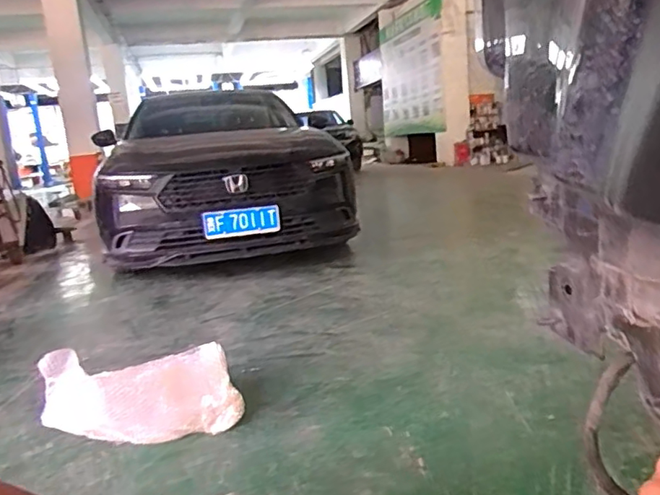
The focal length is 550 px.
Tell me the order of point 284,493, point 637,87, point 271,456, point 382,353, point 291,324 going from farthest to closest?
1. point 291,324
2. point 382,353
3. point 271,456
4. point 284,493
5. point 637,87

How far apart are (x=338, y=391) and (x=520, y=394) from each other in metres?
0.60

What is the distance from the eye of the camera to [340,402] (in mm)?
1802

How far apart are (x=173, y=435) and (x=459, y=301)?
5.724ft

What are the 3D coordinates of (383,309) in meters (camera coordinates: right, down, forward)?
(0.270, 0.310, 2.750)

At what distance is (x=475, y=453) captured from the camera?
1.47 metres

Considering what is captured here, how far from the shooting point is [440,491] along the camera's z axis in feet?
4.31

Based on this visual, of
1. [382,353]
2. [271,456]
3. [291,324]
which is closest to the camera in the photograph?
[271,456]

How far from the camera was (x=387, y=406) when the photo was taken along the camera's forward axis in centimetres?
175.1

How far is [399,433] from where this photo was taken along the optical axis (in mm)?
1593

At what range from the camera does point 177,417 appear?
4.984ft

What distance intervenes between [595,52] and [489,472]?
136.9 cm

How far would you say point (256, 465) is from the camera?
1.47 metres

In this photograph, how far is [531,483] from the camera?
1.30 metres

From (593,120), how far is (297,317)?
2.55 metres

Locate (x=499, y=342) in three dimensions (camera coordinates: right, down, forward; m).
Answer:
(0.696, 0.390, 2.252)

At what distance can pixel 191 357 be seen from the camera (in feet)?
5.34

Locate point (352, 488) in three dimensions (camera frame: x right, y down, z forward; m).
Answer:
(0.056, 0.588, 1.338)

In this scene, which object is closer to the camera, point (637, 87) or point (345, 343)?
point (637, 87)

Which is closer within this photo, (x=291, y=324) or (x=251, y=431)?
(x=251, y=431)

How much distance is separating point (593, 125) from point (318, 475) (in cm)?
135.9

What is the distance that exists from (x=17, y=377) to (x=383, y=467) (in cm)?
138.5

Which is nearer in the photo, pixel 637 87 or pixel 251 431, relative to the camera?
pixel 637 87
